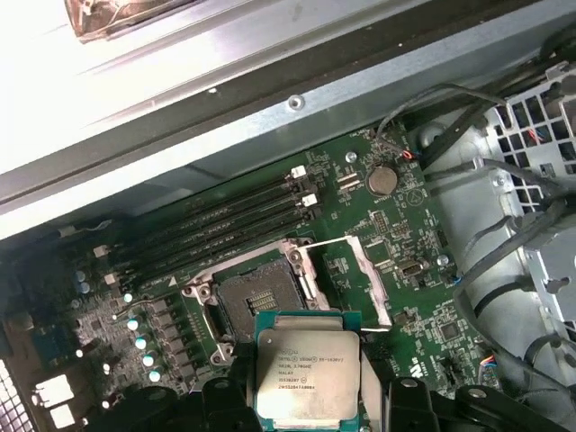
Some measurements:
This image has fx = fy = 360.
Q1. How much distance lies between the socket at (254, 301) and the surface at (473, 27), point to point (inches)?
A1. about 8.3in

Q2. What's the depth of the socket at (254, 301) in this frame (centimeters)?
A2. about 26.1cm

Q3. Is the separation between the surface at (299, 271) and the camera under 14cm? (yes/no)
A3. no

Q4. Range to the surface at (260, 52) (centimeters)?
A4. about 27.8cm

